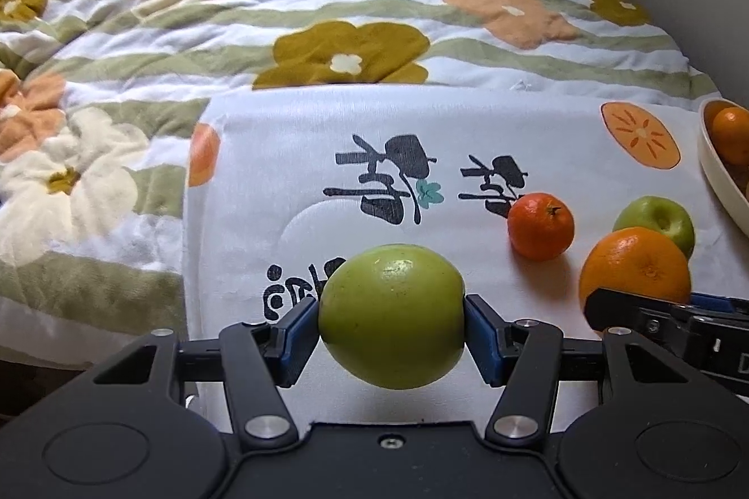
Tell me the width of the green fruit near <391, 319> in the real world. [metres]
About 0.047 metres
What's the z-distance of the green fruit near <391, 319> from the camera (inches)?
About 4.9 inches
